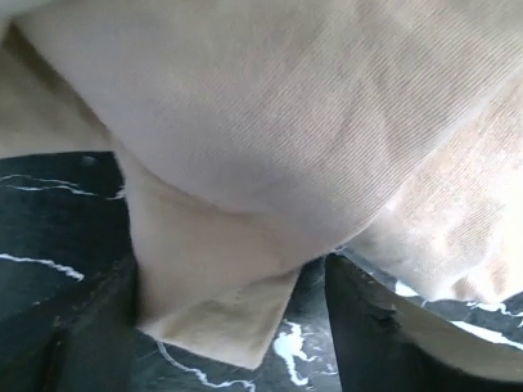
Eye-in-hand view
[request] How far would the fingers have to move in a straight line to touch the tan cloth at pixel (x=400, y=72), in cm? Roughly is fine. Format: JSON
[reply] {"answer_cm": 7}
